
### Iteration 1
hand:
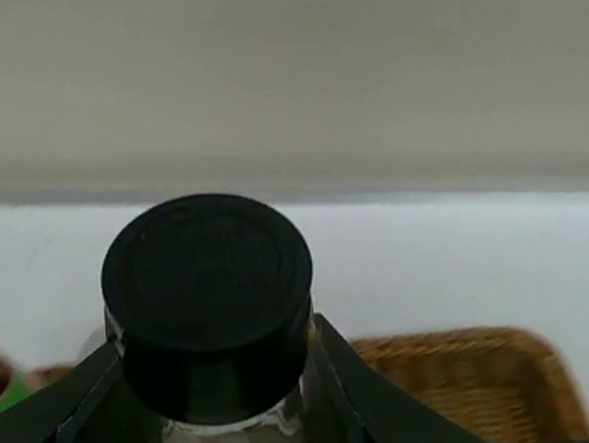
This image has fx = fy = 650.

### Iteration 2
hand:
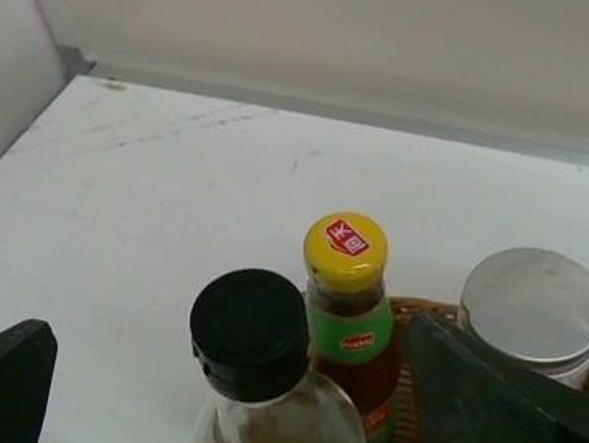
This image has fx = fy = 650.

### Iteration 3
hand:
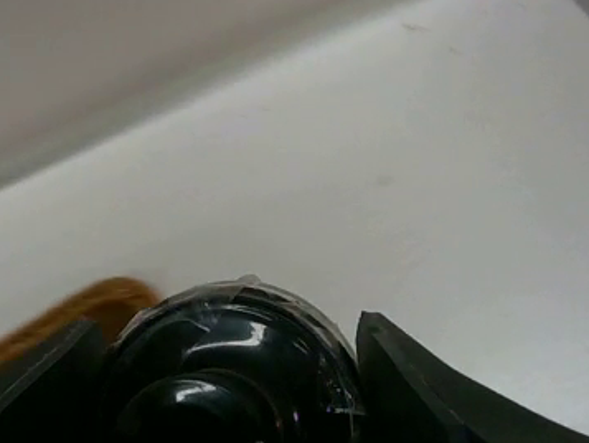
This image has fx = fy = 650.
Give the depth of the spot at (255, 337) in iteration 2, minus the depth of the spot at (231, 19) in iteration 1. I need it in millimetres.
-348
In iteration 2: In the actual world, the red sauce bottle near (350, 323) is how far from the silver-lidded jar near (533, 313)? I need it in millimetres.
75
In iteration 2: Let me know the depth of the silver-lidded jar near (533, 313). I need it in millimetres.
272
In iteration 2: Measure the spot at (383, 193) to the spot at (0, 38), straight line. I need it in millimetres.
455
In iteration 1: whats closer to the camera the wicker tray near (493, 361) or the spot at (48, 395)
spot at (48, 395)
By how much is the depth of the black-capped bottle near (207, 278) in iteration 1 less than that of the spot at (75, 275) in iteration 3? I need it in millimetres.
356
